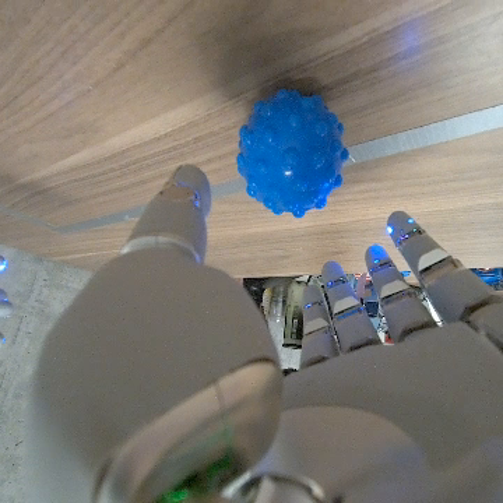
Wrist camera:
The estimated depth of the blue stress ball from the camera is 162mm.
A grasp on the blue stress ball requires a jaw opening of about 58mm.
